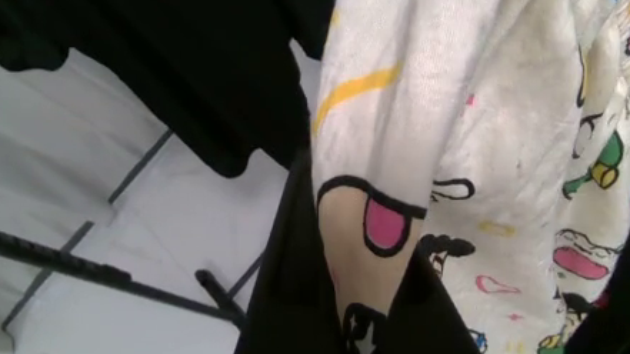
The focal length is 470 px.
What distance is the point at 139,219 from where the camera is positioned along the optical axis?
154.2 centimetres

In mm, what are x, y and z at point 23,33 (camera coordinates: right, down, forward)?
(-424, -209, 651)

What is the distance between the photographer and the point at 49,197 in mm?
1396

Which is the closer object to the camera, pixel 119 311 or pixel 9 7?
pixel 9 7

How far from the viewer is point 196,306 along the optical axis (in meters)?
1.056

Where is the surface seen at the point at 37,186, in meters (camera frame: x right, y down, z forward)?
(-0.843, 0.029, 1.370)

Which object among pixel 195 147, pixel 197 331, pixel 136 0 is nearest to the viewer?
pixel 136 0

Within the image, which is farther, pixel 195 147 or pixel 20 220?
pixel 20 220

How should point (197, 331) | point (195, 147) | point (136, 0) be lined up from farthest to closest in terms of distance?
1. point (197, 331)
2. point (195, 147)
3. point (136, 0)

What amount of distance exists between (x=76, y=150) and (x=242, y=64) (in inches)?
38.73

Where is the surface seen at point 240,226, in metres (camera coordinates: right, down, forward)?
(-0.224, 0.149, 1.395)

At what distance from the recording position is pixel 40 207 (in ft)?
4.596

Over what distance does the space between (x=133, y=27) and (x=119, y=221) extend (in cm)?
107.0

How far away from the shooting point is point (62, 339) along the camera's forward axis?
1.448 metres

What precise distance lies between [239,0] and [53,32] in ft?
0.940

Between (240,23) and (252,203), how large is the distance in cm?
83.9

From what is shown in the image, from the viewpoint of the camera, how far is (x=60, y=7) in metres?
0.618

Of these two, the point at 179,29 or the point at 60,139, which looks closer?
the point at 179,29

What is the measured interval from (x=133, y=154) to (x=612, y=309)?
140.7 centimetres

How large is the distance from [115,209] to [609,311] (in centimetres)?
142.7

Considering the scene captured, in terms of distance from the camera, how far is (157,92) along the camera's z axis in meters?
0.780

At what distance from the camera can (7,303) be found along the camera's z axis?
1.527 metres

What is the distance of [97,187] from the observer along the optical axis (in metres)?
1.552
